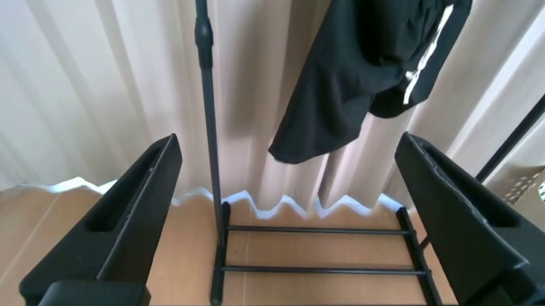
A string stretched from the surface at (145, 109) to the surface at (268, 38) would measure 47.3 cm.
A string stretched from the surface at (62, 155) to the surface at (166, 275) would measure 64.2 cm.
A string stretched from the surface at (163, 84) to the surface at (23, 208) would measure 91.2 cm.
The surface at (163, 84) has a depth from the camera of 89.4 cm.
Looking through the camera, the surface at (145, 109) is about 95.8 cm away.
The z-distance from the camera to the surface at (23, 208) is 122.7 cm.
